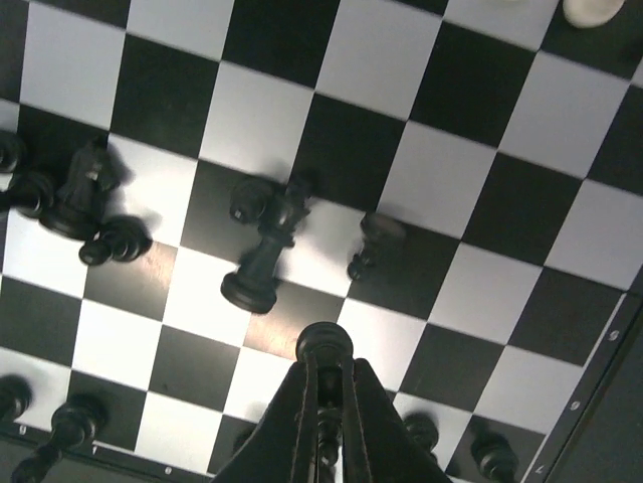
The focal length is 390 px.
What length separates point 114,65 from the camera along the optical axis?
12.7cm

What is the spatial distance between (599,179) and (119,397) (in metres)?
0.196

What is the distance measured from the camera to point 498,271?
13.9 cm

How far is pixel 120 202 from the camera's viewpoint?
0.138 meters

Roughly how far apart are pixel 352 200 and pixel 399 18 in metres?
0.058

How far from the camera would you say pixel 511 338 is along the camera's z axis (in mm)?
145

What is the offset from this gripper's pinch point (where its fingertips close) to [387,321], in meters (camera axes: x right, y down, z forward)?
(0.023, -0.004, 0.050)

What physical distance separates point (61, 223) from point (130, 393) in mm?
75

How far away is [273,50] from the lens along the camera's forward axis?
123mm

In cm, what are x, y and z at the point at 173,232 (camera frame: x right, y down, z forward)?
(-5.1, -0.3, 14.0)

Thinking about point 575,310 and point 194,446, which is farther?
point 194,446

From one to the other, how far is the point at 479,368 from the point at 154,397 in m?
0.129

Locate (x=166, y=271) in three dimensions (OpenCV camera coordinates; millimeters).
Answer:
(-55, 10, 143)

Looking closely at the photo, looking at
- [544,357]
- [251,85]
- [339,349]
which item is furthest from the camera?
[544,357]

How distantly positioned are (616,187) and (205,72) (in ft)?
0.463

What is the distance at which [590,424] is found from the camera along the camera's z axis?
156 millimetres

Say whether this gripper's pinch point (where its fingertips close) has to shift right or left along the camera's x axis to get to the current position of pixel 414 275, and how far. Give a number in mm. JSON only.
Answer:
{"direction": "right", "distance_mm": 32}

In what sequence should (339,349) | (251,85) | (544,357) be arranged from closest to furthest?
(339,349), (251,85), (544,357)

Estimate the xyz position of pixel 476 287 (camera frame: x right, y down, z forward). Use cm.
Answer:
(5.7, 1.6, 14.1)

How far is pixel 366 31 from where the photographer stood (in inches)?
4.76

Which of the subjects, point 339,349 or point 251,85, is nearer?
point 339,349

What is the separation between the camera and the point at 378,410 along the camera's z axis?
0.065m

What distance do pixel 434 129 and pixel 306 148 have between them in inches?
1.66

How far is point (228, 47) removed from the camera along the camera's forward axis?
0.406ft

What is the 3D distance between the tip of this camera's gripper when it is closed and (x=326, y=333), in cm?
1.2

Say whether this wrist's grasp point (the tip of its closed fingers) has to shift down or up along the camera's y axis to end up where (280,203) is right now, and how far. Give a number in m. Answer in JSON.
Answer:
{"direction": "up", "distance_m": 0.046}
